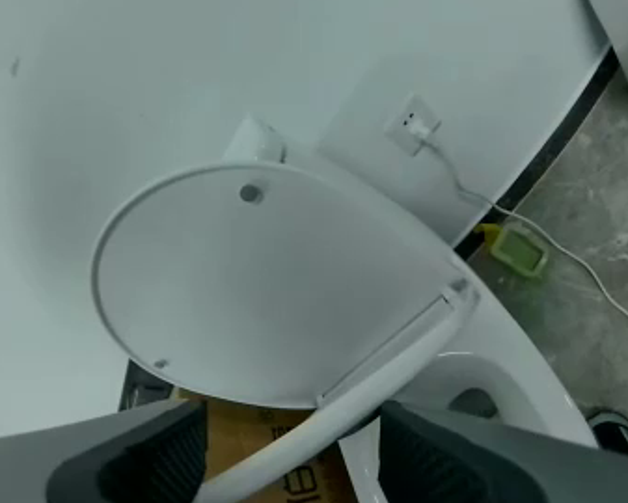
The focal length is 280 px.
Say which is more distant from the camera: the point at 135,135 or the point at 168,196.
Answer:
The point at 135,135
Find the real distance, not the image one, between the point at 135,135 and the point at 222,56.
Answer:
Approx. 172 mm
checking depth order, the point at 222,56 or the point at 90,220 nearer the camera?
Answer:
The point at 222,56
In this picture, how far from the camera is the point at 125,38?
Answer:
Approx. 276 mm
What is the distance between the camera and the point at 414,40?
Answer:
Approx. 394 mm
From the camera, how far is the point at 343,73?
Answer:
Approx. 401 mm
